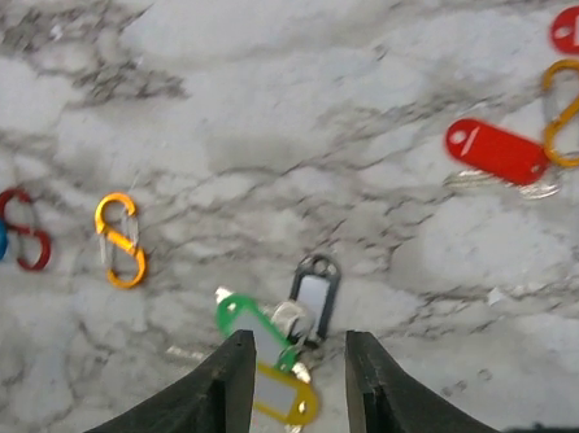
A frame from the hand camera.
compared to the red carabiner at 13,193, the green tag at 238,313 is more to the right in this shot.
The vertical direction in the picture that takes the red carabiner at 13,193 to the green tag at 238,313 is down.
